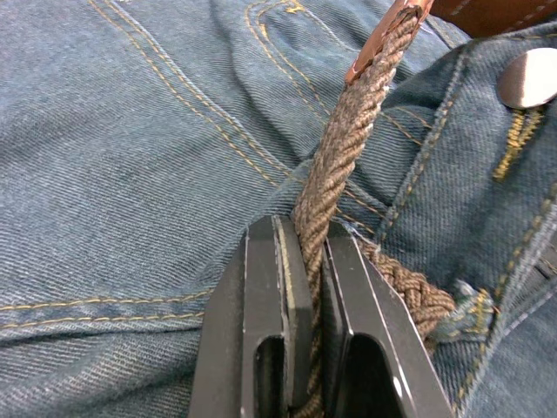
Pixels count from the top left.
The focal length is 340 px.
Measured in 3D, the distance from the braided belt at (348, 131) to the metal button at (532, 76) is 6.1 centimeters.
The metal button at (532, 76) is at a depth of 9.4 centimeters.
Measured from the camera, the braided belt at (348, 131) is 7.6 centimeters away.
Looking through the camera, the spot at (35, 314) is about 8.7 centimeters away.
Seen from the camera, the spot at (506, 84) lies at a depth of 9.8 centimeters.
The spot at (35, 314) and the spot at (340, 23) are 18.6 centimeters apart.
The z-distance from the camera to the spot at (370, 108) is 7.7 centimeters.
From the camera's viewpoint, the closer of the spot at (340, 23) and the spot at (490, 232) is the spot at (490, 232).
